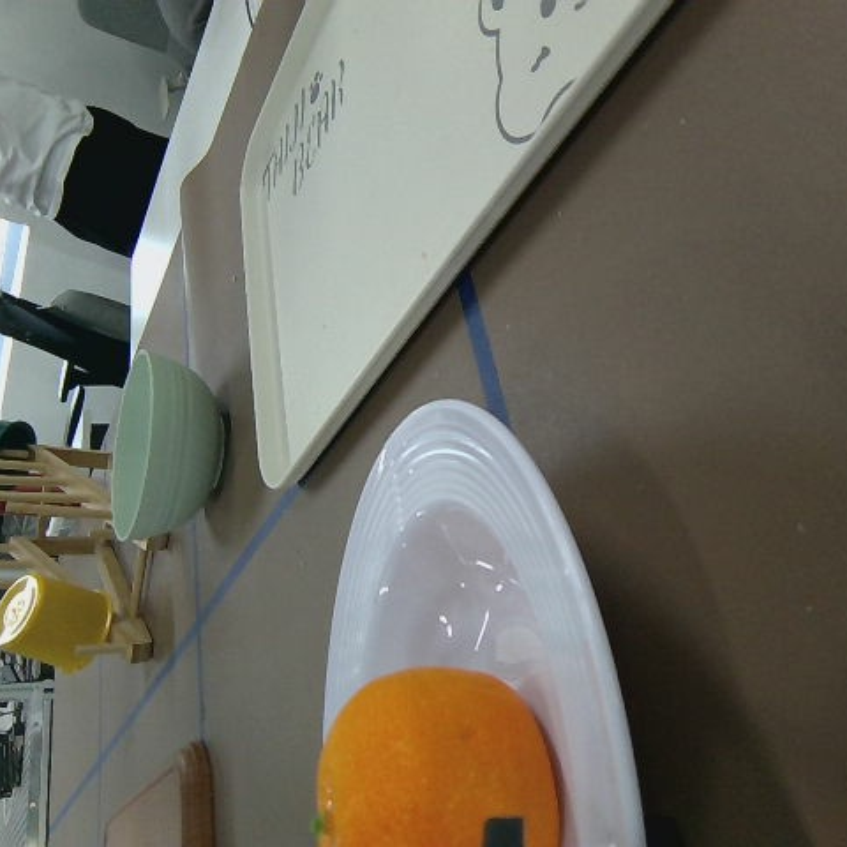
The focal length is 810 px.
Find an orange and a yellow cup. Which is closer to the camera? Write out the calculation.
Orange: pixel (433, 750), depth ≈ 19.4 cm
Yellow cup: pixel (44, 618), depth ≈ 69.1 cm
Comparison: 19.4 < 69.1
Closer: orange
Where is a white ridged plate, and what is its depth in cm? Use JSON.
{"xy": [461, 565], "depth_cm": 25.7}
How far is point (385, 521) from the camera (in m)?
0.271
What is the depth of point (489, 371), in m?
0.298
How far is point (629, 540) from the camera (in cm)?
22.8
